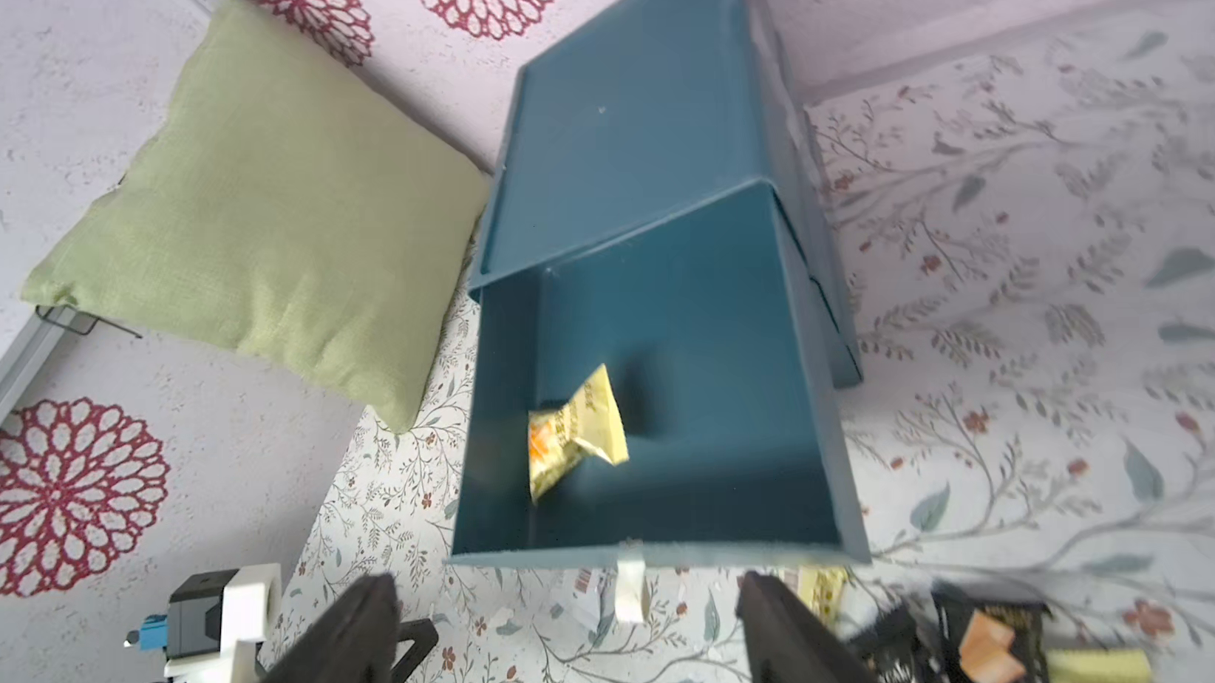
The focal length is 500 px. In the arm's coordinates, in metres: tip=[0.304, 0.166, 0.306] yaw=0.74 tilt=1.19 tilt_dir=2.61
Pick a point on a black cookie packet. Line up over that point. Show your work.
Black cookie packet: pixel (993, 633)
Where the gripper would land: (879, 678)
Gap right in the image ≈ 0.062 m
Gap up in the image ≈ 0.016 m
Image right, in the arm's axes = (cos(yaw), sin(yaw)) = (cos(0.74), sin(0.74)) = (0.738, 0.674)
Image up, in the arm's axes = (-sin(yaw), cos(yaw)) = (-0.674, 0.738)
Move = gap right * image right + gap up * image up = 0.062 * (0.738, 0.674) + 0.016 * (-0.674, 0.738) = (0.035, 0.054) m
Target = tip + move = (0.304, 0.166) + (0.035, 0.054) = (0.339, 0.220) m
Length of the move = sqrt(0.035^2 + 0.054^2) = 0.064 m
Lined up before the move (within 0.02 m)? 0.064 >= 0.02, so no
